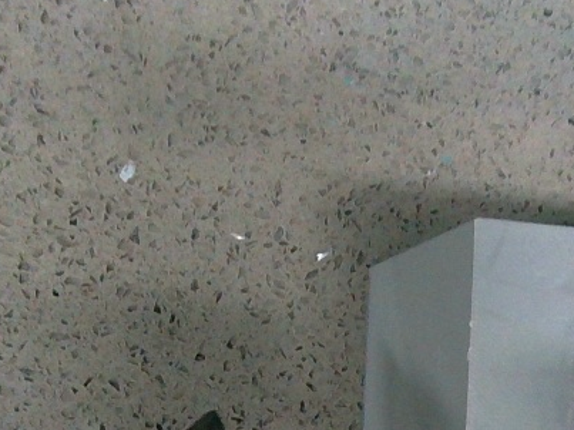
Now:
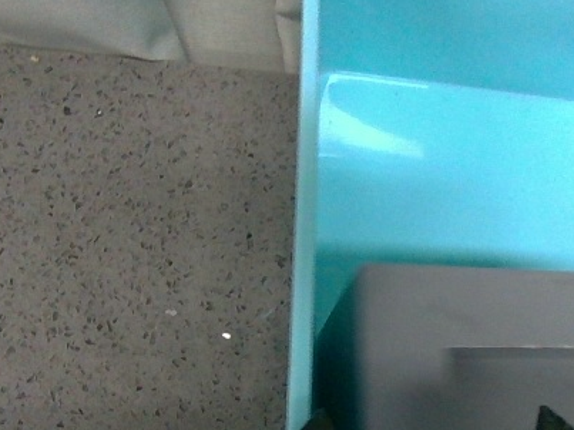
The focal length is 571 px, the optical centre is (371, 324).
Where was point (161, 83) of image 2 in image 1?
out of view
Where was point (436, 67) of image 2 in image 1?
out of view
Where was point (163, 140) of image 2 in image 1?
out of view
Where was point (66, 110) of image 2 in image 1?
out of view
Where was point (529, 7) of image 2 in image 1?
out of view
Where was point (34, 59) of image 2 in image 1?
out of view
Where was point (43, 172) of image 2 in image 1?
out of view
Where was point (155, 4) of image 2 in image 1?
out of view
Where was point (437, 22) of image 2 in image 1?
out of view
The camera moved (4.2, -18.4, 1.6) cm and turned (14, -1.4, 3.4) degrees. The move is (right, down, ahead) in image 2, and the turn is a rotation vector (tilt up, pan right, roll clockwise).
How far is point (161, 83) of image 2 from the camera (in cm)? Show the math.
In image 1: out of view, so can't triangulate
Estimated depth ≈ 23.2 cm
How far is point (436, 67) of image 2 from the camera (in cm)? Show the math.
In image 1: out of view, so can't triangulate
Estimated depth ≈ 23.6 cm
